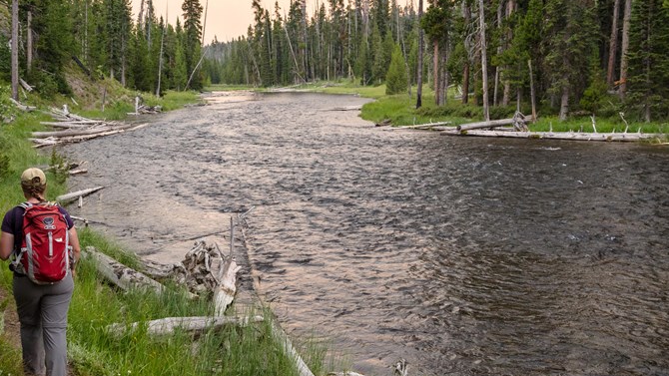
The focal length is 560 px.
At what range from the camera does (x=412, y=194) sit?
1952cm

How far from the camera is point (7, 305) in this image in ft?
25.8

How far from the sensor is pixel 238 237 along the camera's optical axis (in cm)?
1416

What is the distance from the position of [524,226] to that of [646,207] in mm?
4132

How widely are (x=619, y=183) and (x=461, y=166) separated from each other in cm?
621

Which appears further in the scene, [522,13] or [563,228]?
[522,13]

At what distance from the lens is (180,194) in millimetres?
18643

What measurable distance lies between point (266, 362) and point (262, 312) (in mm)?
2240

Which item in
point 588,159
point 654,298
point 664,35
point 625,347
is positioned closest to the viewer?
point 625,347

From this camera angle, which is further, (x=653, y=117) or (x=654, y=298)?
(x=653, y=117)

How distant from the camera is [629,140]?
3056 cm

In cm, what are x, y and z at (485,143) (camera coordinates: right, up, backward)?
(822, 258, -3182)

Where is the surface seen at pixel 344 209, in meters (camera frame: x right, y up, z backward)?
(0.25, -0.64, -17.61)

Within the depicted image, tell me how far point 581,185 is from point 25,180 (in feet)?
61.2

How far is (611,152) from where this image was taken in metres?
26.8

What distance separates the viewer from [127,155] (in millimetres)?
26758

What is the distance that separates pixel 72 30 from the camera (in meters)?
59.5

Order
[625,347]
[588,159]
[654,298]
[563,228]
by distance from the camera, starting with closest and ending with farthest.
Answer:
[625,347] < [654,298] < [563,228] < [588,159]

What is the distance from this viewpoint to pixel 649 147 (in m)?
28.2

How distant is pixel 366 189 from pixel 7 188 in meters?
11.7

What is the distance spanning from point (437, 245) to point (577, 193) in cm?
726

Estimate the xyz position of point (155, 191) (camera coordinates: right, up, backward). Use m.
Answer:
(-6.20, -0.11, -18.93)
